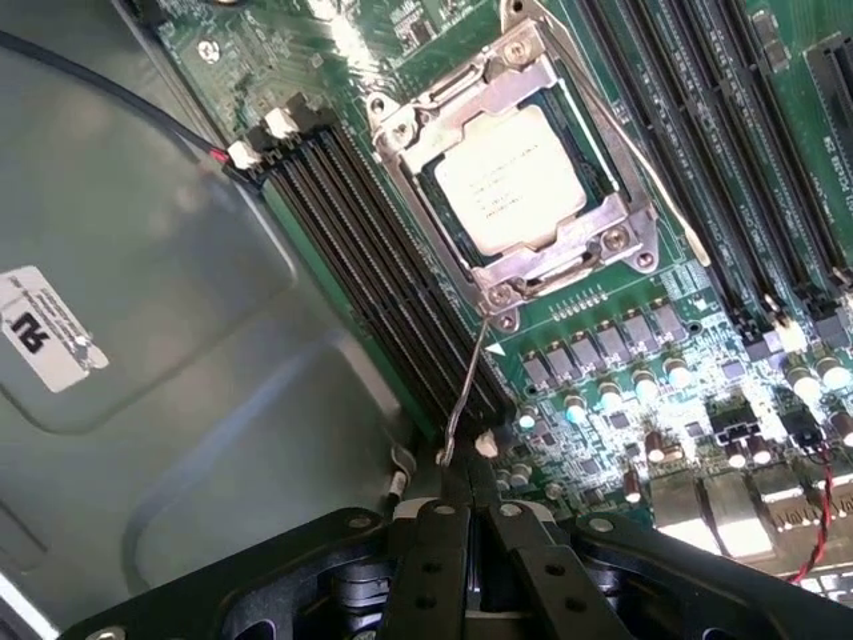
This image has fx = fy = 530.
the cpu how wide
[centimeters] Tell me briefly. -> The cpu is roughly 4.2 centimetres across.
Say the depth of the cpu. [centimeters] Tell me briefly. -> From where the picture was taken, the cpu is about 18.1 centimetres away.
